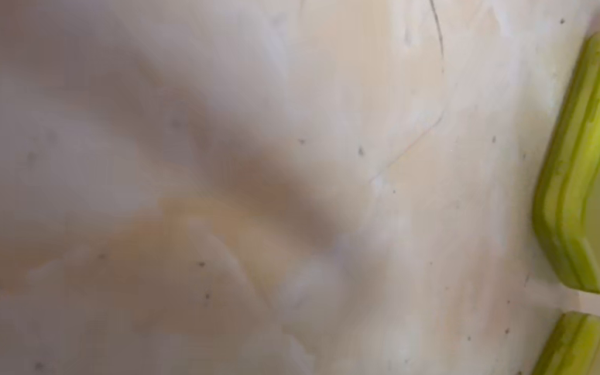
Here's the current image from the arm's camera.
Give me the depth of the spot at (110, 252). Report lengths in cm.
8.7 cm
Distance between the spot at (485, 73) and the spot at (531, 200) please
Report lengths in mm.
60 mm
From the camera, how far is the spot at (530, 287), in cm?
20.4 cm
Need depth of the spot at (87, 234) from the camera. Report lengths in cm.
8.5 cm
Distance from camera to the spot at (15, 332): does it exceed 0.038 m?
yes
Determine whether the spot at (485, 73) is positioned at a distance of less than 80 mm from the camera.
no
